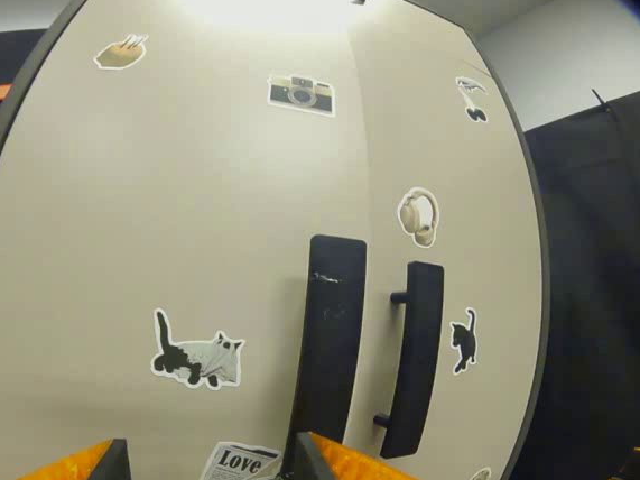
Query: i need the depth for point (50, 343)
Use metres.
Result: 0.149 metres from the camera.
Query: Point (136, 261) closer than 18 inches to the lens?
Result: Yes.
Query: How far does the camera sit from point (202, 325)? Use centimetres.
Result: Its depth is about 18.8 centimetres.
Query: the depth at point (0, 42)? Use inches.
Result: Somewhere near 24.5 inches.
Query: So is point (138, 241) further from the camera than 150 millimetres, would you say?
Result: Yes.
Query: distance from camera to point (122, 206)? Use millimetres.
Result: About 190 millimetres.
